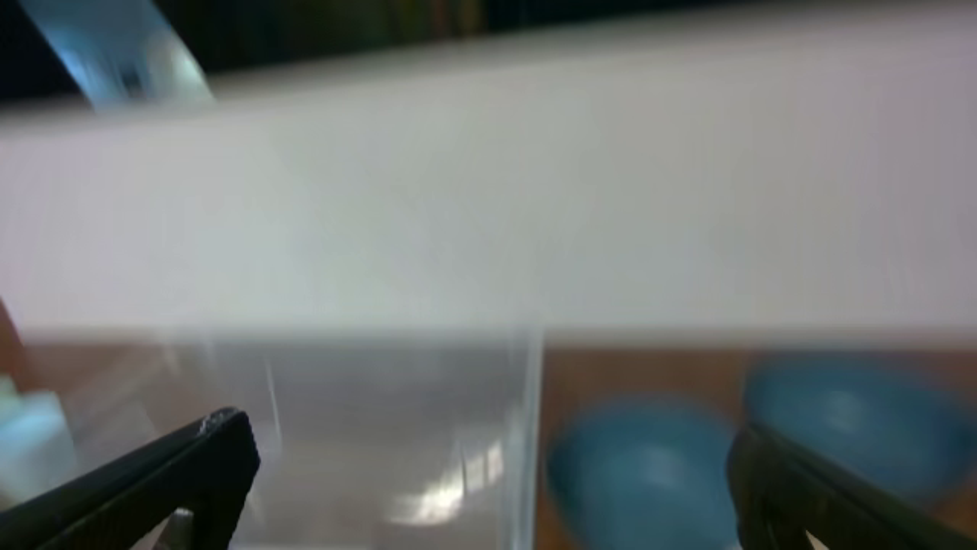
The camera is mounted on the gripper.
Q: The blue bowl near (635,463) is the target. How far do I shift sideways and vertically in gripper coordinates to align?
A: Right: 13.9 cm, then down: 28.1 cm.
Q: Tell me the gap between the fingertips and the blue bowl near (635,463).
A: About 41.6 cm.
